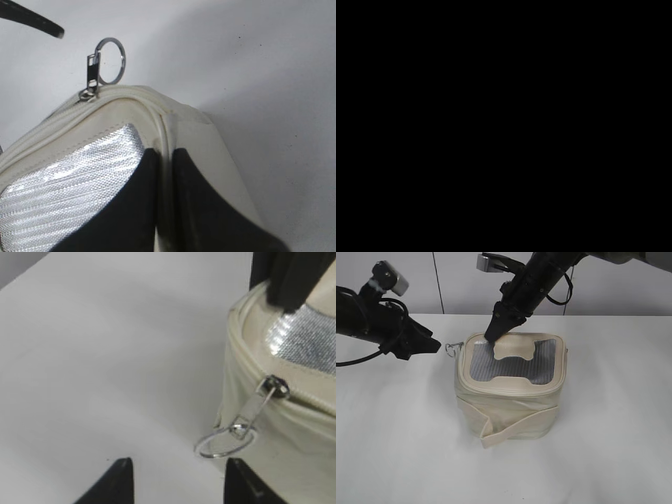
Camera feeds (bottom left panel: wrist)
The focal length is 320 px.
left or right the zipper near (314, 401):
right
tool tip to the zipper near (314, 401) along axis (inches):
0.8
